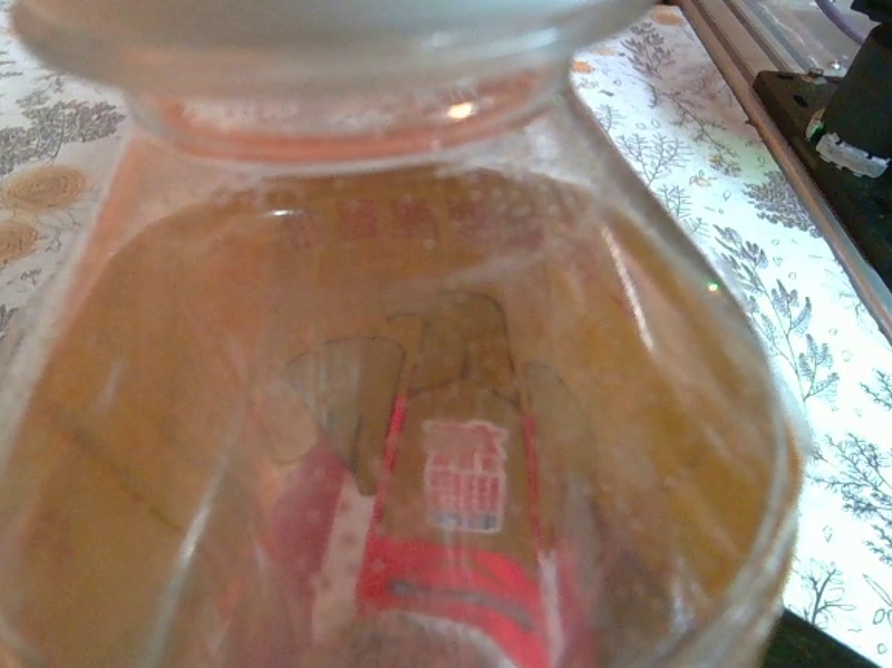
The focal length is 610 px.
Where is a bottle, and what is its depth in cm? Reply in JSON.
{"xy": [379, 381], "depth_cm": 20.6}
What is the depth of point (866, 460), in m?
0.206
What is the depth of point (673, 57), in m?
0.445
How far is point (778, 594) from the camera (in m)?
0.169
